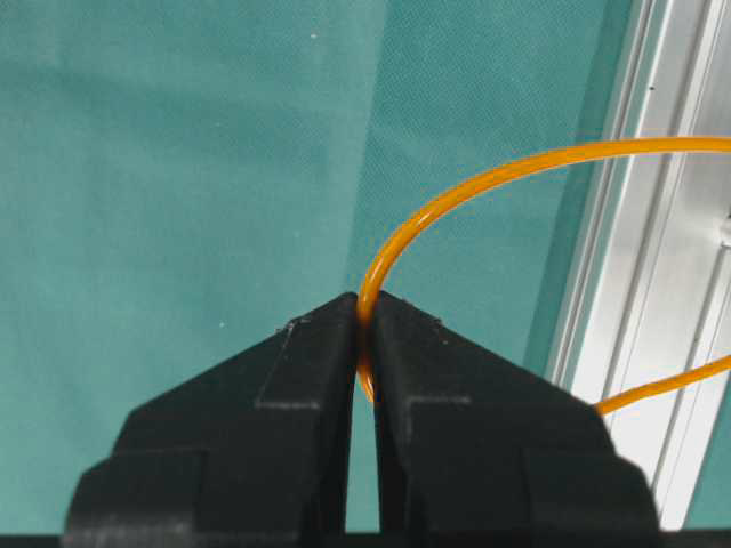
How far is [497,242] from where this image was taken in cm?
29.4

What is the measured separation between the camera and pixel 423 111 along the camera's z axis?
27.9cm

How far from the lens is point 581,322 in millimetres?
282

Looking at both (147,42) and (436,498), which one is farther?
(147,42)

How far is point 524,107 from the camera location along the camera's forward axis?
281mm

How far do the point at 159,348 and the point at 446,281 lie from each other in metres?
0.118

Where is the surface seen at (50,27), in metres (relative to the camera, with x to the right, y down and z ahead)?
(-0.110, -0.091, 0.263)

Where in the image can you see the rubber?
(480, 190)

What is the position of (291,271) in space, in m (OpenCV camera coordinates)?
(-0.027, -0.005, 0.293)

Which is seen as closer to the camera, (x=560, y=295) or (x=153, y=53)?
(x=153, y=53)

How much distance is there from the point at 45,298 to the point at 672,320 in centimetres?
24.0

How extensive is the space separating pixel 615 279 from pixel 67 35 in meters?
0.216

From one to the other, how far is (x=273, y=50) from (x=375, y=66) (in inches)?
1.48

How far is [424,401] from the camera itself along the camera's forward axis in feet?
0.277

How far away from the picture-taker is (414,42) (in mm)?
272

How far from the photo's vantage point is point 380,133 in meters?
0.280

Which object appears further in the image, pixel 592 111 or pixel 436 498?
pixel 592 111

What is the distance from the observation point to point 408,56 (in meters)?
0.273
